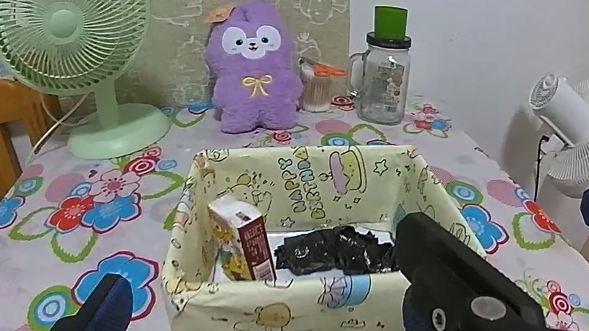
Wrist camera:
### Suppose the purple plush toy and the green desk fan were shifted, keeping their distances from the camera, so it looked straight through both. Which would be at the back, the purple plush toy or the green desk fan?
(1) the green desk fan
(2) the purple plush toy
2

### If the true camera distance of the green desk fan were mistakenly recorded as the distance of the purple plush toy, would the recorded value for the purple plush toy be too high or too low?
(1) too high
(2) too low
2

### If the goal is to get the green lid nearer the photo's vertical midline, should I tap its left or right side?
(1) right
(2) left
1

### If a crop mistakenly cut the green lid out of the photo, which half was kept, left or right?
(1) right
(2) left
2

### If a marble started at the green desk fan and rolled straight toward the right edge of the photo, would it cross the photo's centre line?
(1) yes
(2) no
1

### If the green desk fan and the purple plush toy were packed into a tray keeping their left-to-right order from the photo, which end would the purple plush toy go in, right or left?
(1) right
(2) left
1

